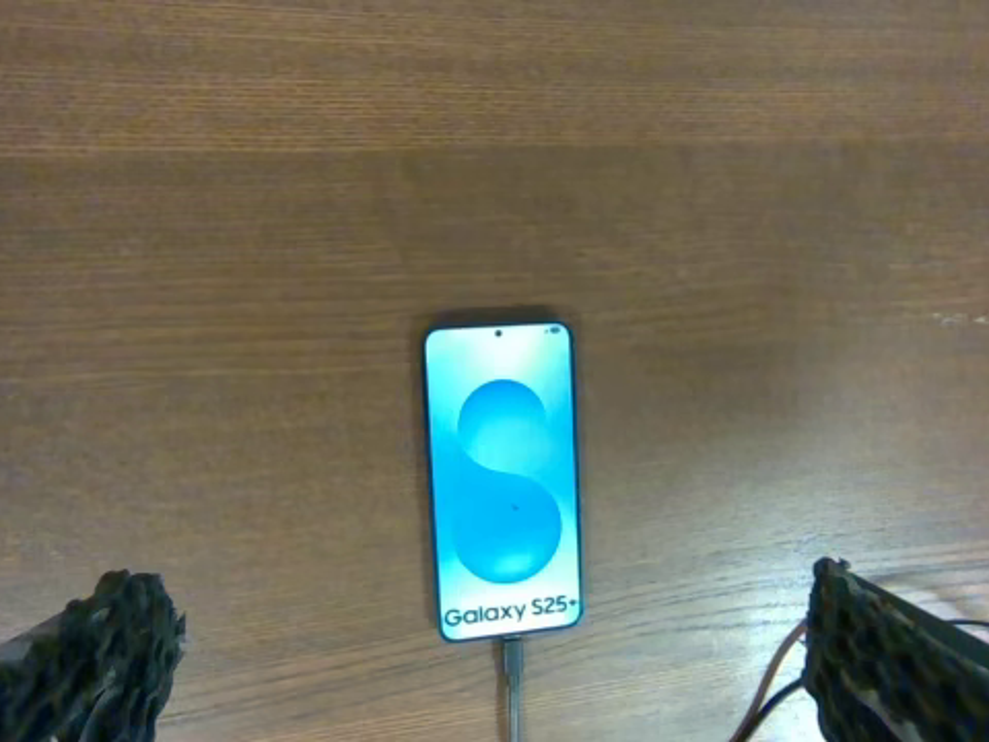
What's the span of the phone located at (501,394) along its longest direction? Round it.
15 centimeters.

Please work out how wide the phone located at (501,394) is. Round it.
7 centimeters.

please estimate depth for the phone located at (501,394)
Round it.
33 centimeters.

